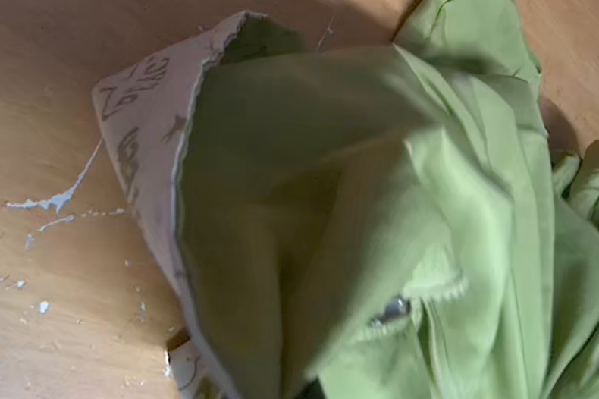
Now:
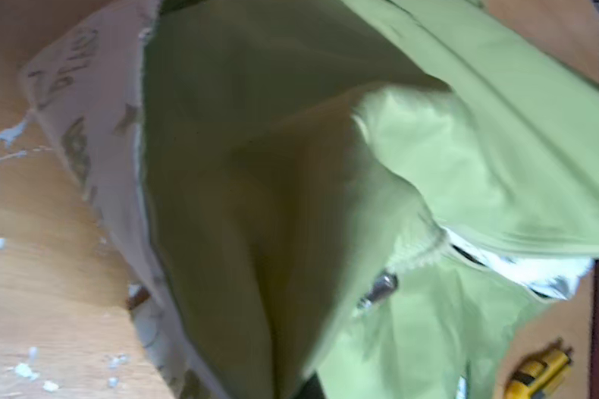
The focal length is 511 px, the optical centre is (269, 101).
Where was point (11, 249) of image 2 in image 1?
[55, 314]
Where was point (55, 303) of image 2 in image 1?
[93, 368]
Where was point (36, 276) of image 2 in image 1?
[77, 341]
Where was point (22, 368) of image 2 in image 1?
out of view
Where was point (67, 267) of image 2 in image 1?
[107, 332]
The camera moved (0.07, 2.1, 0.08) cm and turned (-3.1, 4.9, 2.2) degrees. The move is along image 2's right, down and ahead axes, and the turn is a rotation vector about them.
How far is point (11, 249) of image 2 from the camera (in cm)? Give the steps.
Match in image 1: (55, 314)
Lens distortion: small, but non-square pixels can throw off triangulation
Depth by eye: about 23.2 cm
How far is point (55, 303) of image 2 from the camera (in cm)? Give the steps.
Match in image 1: (93, 368)
Lens distortion: small, but non-square pixels can throw off triangulation
Depth by eye: about 24.3 cm
